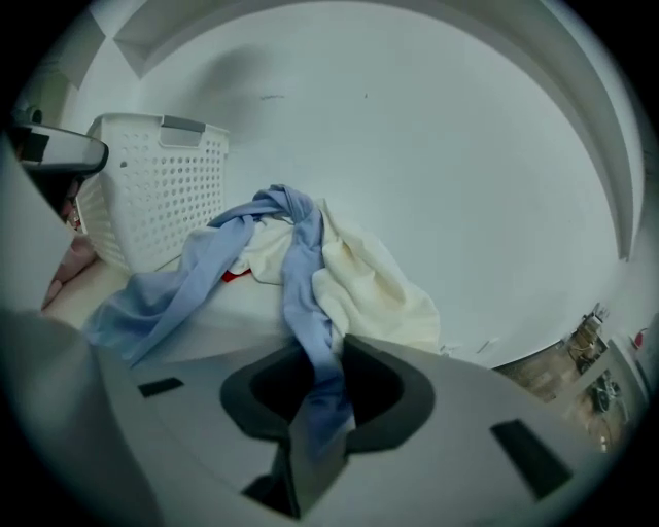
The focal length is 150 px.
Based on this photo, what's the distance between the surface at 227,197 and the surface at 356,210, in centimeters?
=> 28.0 cm
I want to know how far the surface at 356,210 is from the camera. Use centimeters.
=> 27.7 cm
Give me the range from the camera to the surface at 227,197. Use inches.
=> 11.5 in
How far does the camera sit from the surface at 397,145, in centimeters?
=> 22.8 cm
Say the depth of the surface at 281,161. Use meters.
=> 0.262 m
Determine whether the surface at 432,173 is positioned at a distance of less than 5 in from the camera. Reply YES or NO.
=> NO
